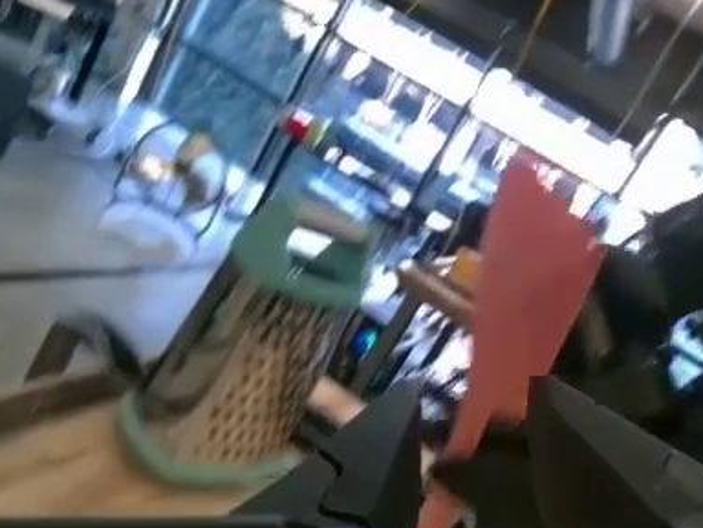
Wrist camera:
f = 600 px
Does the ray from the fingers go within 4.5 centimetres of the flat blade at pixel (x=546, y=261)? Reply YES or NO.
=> YES
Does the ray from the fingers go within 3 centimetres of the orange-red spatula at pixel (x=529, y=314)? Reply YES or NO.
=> YES
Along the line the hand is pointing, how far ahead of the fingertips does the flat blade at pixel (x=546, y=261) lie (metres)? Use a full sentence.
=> The flat blade at pixel (x=546, y=261) lies ahead of the gripper tips, along the gripper axis, by 0.027 metres.
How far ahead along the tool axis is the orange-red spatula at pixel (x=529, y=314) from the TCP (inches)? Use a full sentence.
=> The orange-red spatula at pixel (x=529, y=314) lies ahead of the gripper tips, along the gripper axis, by 1.1 inches.
